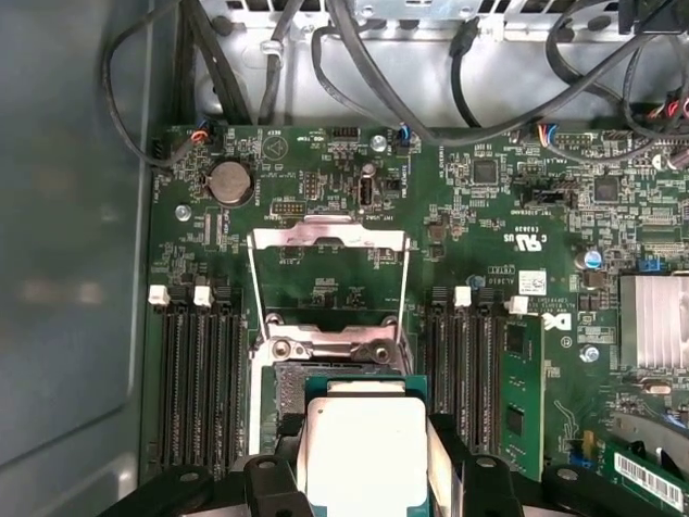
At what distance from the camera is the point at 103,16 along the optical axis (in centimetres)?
17.3

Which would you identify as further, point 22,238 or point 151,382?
point 151,382

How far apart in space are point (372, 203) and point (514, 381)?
0.10 metres

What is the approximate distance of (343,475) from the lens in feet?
0.50

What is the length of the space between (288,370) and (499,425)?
99 millimetres

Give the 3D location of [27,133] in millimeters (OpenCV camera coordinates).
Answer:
(-100, -40, 134)

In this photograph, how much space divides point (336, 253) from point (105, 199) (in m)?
0.10

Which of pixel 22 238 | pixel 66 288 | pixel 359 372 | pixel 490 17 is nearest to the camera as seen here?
pixel 22 238

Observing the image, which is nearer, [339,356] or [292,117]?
[339,356]

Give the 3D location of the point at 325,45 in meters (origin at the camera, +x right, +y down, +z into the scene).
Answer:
(-0.010, -0.113, 0.229)

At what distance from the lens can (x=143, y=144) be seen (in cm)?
20.4

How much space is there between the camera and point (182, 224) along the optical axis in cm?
21.0

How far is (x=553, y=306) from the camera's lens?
0.20m

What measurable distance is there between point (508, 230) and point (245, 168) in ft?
0.42

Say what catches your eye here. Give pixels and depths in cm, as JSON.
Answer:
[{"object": "grey case wall", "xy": [62, 270], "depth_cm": 15.1}, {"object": "cpu cover", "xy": [328, 236], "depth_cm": 20.5}, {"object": "finned heat sink", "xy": [654, 317], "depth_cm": 19.1}]

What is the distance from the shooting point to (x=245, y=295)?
0.21 m

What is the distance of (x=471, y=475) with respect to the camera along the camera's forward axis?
0.338 ft

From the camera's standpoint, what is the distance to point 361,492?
0.501ft
